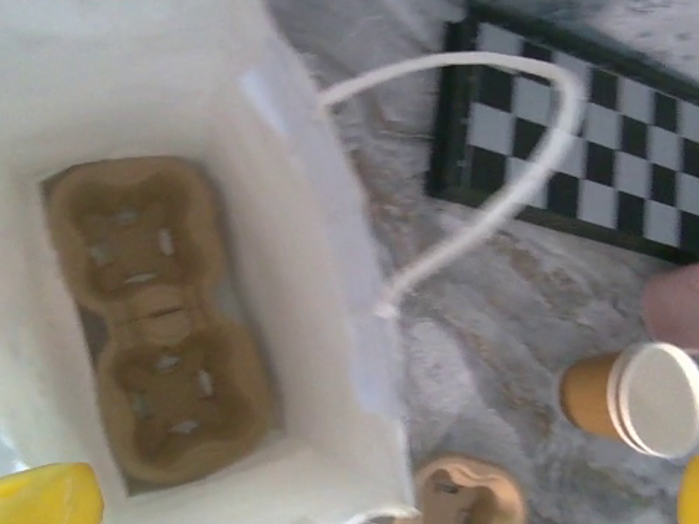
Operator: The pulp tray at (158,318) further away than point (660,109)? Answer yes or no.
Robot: no
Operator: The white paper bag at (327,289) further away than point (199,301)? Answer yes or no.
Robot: no
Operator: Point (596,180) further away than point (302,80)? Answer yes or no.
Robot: yes
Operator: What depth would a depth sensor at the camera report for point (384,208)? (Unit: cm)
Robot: 50.5
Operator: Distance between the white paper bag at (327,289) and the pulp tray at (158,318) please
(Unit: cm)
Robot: 16.7
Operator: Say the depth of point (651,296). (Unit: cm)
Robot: 57.1
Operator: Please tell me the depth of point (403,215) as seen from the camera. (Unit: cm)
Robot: 51.0
